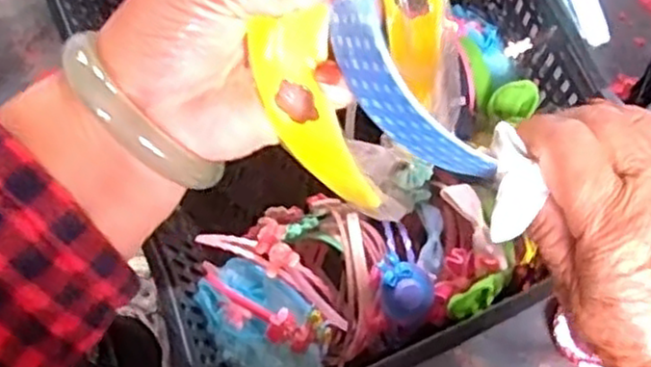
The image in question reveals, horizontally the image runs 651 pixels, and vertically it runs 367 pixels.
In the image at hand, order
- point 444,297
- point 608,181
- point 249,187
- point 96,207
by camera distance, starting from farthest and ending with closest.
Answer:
point 249,187
point 444,297
point 96,207
point 608,181

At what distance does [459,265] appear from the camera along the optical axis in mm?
624

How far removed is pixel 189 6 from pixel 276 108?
0.182ft

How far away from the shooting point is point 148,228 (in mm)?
299

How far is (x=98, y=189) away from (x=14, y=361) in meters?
0.066

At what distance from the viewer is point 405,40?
0.377 meters

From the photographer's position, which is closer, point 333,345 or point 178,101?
point 178,101

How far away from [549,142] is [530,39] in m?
0.423

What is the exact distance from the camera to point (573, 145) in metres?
0.261

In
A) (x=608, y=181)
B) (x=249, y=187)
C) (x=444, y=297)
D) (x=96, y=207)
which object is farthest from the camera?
(x=249, y=187)

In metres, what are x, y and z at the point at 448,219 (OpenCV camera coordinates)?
(0.110, 0.032, 0.648)

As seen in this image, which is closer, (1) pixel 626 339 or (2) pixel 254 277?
(1) pixel 626 339

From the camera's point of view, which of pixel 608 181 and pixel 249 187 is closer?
pixel 608 181

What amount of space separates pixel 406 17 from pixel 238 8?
0.139 m

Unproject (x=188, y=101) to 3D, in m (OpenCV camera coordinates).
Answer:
(-0.050, -0.030, 0.272)

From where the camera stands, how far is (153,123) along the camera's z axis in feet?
0.888

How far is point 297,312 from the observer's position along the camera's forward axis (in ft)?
2.016

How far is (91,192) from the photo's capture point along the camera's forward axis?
0.279 m

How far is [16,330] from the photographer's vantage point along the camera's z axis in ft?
0.876

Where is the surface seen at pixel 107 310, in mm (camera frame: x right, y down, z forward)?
(-83, 49, 292)

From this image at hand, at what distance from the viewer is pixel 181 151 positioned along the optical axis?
0.279 metres

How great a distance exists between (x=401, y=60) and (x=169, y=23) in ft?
0.508

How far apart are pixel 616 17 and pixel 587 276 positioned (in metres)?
0.701
